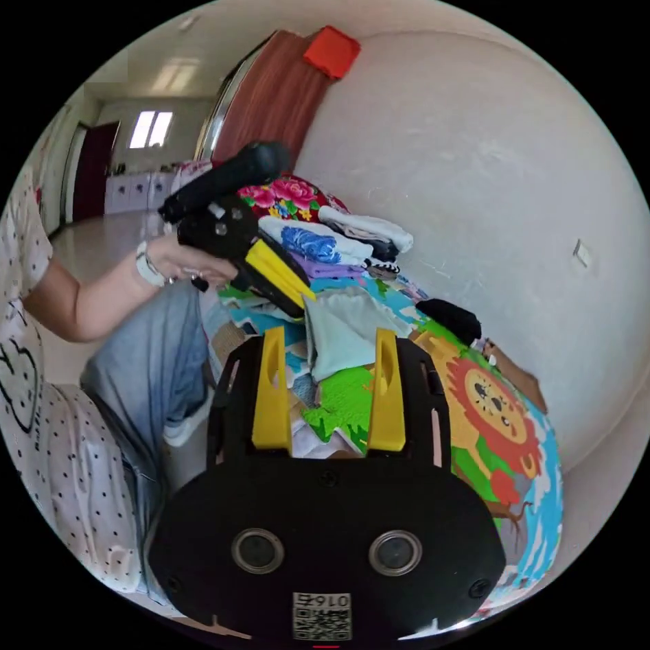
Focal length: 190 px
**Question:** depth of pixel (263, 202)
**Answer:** Roughly 36.7 inches

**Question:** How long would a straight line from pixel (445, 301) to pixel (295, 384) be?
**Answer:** Roughly 45.8 inches

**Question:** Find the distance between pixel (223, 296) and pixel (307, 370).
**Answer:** Roughly 11.7 inches

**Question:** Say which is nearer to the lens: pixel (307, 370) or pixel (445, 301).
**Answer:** Pixel (307, 370)

